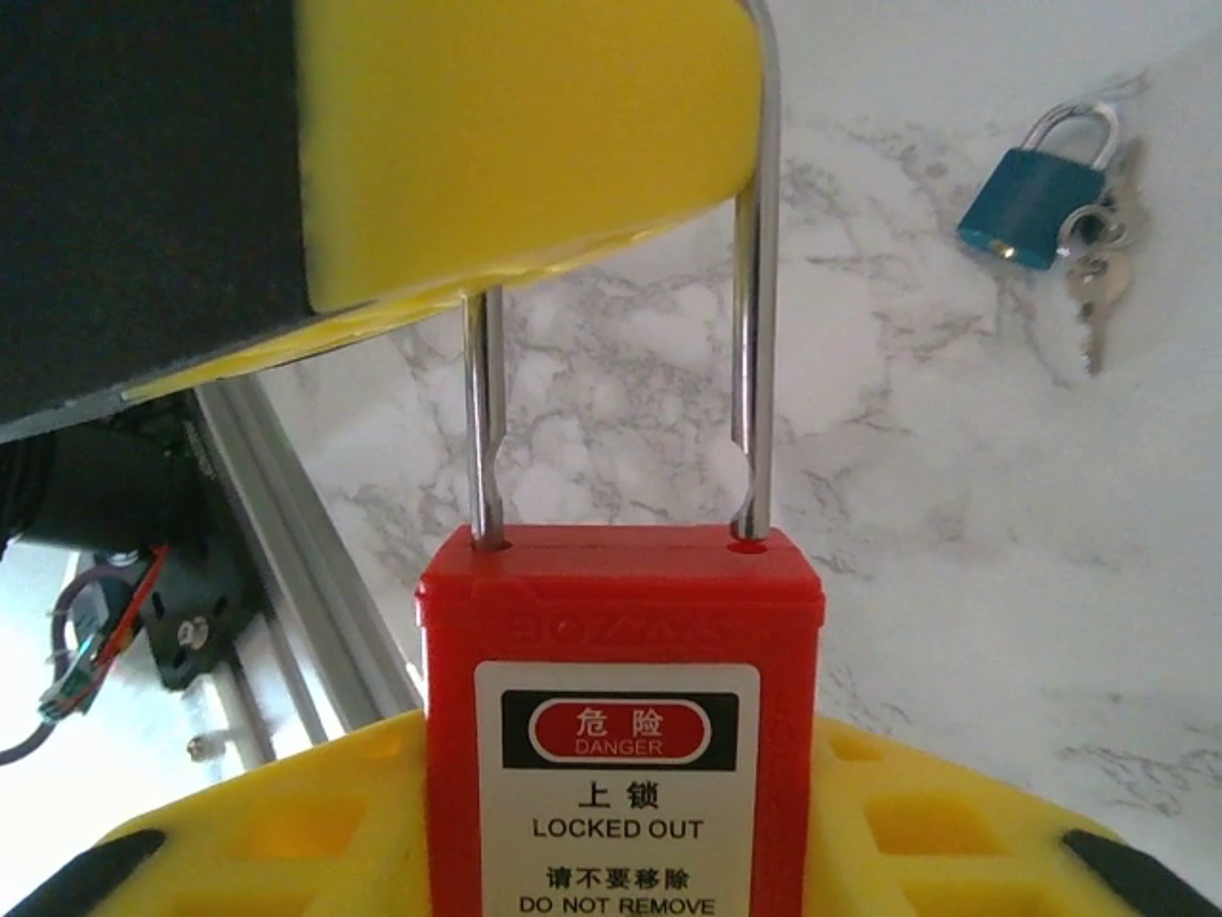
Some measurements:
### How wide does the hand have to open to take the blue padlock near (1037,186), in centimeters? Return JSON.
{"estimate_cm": 2}

